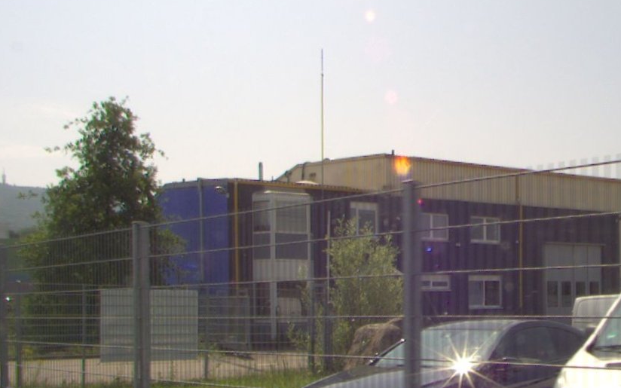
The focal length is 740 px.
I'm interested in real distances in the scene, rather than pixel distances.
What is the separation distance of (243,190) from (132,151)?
5.28 meters

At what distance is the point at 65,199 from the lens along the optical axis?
32.8m

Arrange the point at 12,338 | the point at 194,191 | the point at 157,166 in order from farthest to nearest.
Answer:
the point at 194,191
the point at 157,166
the point at 12,338

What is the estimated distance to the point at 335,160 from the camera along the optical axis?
4009 cm

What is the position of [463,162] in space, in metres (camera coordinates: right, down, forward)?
(7.59, -1.55, 36.44)

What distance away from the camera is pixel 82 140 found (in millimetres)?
33551

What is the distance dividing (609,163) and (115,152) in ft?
105

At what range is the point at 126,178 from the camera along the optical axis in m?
31.5

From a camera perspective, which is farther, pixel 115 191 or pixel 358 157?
pixel 358 157

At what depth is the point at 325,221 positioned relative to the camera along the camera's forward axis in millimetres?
33174

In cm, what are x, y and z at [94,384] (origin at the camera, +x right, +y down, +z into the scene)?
(-432, 375, 1567)

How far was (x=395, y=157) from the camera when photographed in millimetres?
34908

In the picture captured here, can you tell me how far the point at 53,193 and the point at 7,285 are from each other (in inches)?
1034

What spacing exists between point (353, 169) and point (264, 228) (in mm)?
5377

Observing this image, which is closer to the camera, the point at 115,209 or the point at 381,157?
the point at 115,209

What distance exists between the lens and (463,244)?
118ft

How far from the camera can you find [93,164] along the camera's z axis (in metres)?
32.9

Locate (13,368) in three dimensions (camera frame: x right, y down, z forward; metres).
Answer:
(-2.58, 1.51, 6.95)

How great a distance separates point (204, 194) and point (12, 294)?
92.3ft

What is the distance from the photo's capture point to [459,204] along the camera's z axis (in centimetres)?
3610

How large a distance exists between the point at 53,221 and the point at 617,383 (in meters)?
29.7

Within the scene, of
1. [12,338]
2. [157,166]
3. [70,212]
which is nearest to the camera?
[12,338]

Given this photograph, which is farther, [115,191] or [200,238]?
[200,238]
